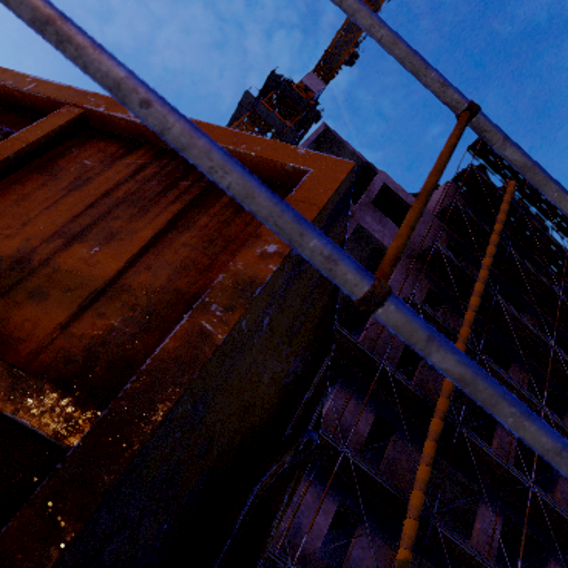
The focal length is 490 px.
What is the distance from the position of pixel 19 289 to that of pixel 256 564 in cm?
132

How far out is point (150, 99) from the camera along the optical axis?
1.70 ft

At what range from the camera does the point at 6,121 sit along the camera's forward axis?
5.96 feet

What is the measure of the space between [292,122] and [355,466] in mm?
33230

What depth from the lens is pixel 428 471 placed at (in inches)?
651

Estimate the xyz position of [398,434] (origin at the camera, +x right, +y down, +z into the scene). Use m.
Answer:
(4.69, 6.14, 19.94)

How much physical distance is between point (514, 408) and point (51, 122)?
169 cm

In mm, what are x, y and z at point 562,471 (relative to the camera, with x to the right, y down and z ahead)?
(330, 223, 579)

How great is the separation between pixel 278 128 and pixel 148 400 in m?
42.7

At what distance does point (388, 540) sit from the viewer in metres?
17.6

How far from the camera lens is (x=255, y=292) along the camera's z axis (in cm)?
112

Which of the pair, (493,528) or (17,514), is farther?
(493,528)

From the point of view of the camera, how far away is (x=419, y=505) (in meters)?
15.6

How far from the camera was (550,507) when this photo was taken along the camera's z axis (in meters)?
20.1

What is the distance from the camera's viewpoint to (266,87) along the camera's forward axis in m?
44.7

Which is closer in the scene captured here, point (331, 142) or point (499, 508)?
point (499, 508)

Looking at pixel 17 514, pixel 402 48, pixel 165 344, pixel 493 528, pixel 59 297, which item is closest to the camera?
pixel 17 514

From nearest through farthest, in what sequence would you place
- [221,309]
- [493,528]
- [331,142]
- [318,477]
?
[221,309]
[318,477]
[493,528]
[331,142]

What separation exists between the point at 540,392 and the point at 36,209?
3035 cm

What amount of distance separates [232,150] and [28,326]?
800 mm

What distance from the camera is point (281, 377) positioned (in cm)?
156

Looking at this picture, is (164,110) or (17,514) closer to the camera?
(164,110)

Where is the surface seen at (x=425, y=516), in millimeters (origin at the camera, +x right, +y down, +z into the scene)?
(4836, 7946, 16685)
